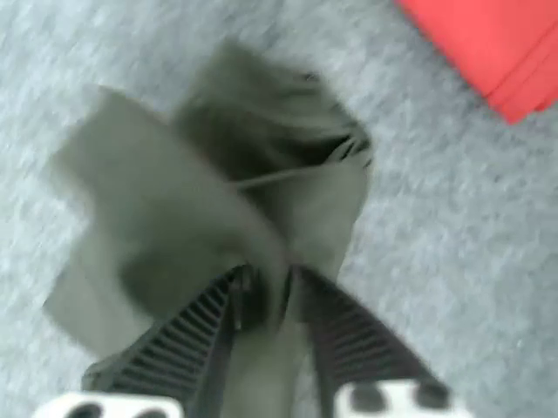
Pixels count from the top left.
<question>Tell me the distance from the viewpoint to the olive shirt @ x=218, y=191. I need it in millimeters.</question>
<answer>142</answer>
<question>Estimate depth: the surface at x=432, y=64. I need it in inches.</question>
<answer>7.8</answer>
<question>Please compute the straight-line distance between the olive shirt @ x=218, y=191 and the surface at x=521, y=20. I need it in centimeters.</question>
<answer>14.7</answer>
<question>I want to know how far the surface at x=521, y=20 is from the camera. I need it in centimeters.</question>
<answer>16.7</answer>
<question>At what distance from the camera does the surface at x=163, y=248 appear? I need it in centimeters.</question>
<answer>15.3</answer>
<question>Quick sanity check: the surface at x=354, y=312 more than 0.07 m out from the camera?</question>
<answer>yes</answer>
